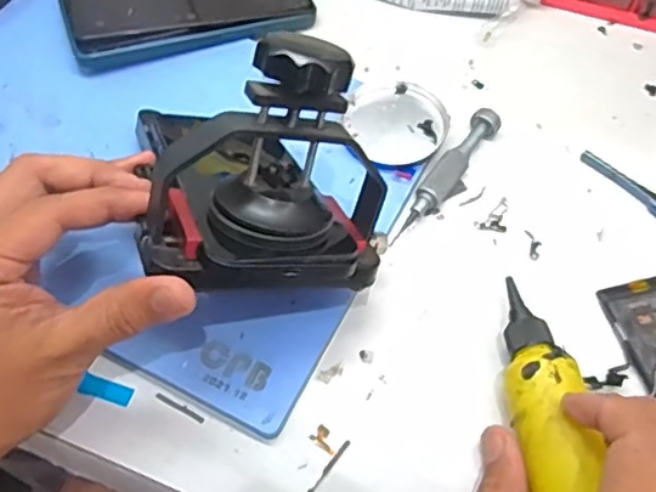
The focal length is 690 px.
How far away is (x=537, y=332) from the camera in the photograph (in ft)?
1.074

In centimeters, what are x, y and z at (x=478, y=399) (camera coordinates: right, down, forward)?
(7.3, 7.4, 33.8)

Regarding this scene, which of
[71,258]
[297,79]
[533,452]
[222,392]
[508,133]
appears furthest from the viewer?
[508,133]

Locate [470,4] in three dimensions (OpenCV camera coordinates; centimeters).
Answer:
(9.7, -16.4, 46.0)

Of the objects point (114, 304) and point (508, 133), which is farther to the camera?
point (508, 133)

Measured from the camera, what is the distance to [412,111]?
0.416 m

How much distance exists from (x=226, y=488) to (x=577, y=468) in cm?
15.3

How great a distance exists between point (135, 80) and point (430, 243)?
21.8cm

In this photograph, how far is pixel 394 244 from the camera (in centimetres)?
38.2

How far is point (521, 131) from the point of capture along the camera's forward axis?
422mm

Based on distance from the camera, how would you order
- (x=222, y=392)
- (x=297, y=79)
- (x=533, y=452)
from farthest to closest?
(x=222, y=392)
(x=533, y=452)
(x=297, y=79)

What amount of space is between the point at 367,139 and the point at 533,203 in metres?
0.104

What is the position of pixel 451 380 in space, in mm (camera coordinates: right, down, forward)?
(61, 67, 344)

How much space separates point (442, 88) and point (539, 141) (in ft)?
0.235

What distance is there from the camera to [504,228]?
0.386m

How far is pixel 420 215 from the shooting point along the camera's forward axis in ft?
1.266

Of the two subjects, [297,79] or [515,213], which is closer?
[297,79]

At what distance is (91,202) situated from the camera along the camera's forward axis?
0.962 ft

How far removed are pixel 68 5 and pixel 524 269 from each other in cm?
33.0

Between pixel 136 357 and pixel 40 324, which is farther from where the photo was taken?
pixel 136 357

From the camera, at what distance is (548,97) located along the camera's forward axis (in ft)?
1.427

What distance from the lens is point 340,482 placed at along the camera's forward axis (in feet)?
1.043

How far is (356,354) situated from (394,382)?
0.023 m
